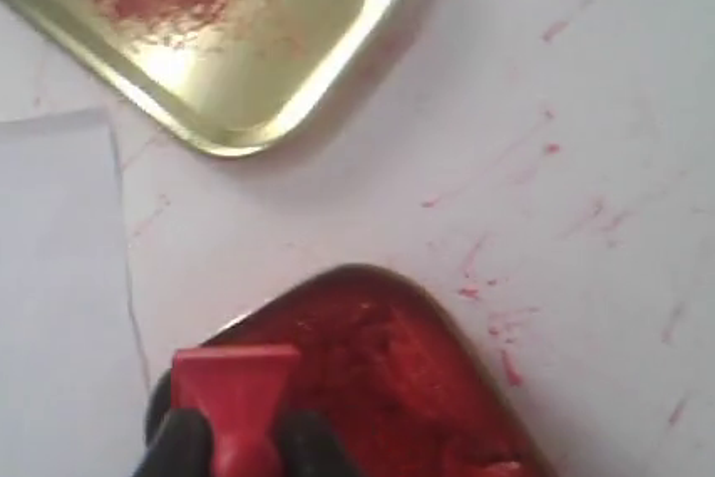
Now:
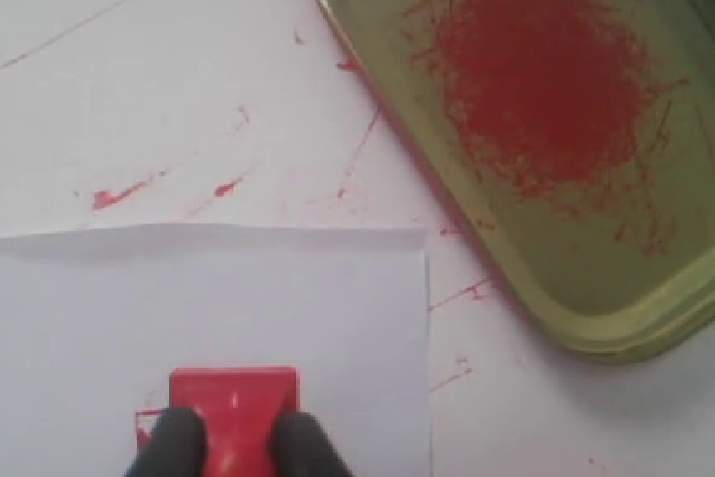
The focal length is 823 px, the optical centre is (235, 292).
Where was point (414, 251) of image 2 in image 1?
[96, 127]
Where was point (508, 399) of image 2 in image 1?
[204, 216]
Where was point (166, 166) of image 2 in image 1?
out of view
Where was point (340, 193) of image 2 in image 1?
[37, 102]
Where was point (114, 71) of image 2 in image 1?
out of view
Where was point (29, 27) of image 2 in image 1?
out of view
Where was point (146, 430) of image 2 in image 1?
out of view
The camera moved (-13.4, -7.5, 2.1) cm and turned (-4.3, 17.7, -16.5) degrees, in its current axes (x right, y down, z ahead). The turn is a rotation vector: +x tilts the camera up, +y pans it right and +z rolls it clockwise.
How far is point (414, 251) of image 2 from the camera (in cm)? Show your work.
Same point in image 1: (96, 127)
Lens distortion: small
Corrected for the turn = (96, 127) rotated by (4.3, -17.7, 16.5) degrees = (-120, -34)
Parallax in x = -120 - 414 = -534 px
Pixels from centre = -120 - 235 = -355 px
Depth = (focal length * move right - pixels from centre * move ahead) / parallax = (823 * (-13.4) - (-355) * 2.1) / (-534) = (-11028.2 - (-745.5)) / (-534) = -10282.7 / (-534) = 19.3 cm
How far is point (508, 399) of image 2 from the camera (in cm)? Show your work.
Same point in image 1: (204, 216)
Lens distortion: small
Corrected for the turn = (204, 216) rotated by (4.3, -17.7, 16.5) degrees = (-26, 103)
Parallax in x = -26 - 508 = -534 px
Pixels from centre = -26 - 235 = -261 px
Depth = (focal length * move right - pixels from centre * move ahead) / parallax = (823 * (-13.4) - (-261) * 2.1) / (-534) = (-11028.2 - (-548.1)) / (-534) = -10480.1 / (-534) = 19.6 cm
